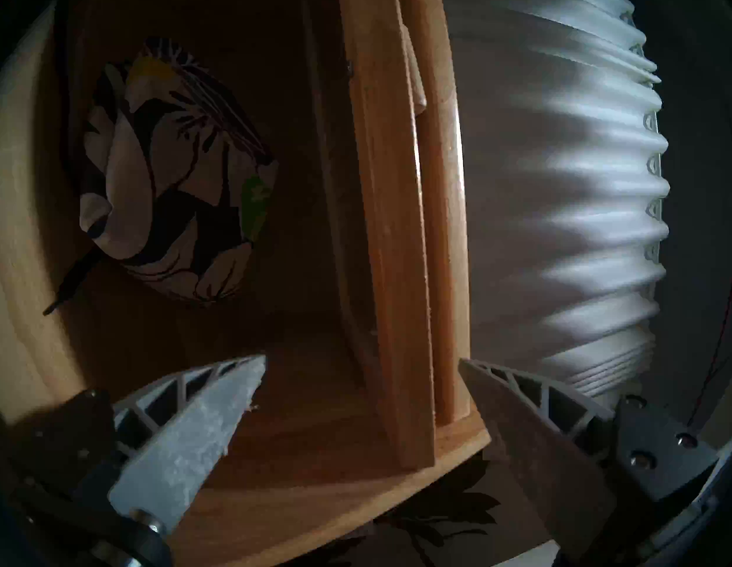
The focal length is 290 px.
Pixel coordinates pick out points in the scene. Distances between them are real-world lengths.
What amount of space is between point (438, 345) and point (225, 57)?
0.43 meters

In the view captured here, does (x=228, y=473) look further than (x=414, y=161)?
Yes

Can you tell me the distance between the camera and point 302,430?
6.85 inches

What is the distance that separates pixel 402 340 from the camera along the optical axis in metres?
0.12

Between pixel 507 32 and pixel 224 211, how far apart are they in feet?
4.19

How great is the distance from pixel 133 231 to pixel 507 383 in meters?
0.17

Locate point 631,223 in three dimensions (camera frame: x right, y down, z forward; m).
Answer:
(1.349, -0.300, 1.231)

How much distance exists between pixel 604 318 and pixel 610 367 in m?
0.35

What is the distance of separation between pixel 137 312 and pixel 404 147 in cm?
19.2

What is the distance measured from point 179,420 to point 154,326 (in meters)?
0.17

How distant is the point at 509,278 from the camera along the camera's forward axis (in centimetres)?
115.6

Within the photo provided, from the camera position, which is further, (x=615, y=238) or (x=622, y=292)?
(x=622, y=292)

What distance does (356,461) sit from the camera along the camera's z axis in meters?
0.15

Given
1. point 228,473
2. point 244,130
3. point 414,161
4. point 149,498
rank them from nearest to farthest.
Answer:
1. point 149,498
2. point 414,161
3. point 228,473
4. point 244,130

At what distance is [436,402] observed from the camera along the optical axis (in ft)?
0.54

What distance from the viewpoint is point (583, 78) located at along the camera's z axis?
0.98 m

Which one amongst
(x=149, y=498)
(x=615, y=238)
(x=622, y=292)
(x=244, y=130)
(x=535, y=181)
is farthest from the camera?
(x=622, y=292)

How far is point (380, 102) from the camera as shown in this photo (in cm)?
9.5

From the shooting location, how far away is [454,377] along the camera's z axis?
6.29 inches

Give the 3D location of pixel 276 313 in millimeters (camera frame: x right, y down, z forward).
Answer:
(-129, 43, 404)

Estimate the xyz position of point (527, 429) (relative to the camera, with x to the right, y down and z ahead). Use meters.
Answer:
(0.042, 0.038, 0.069)

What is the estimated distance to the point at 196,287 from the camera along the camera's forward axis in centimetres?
18.5

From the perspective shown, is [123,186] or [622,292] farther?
[622,292]
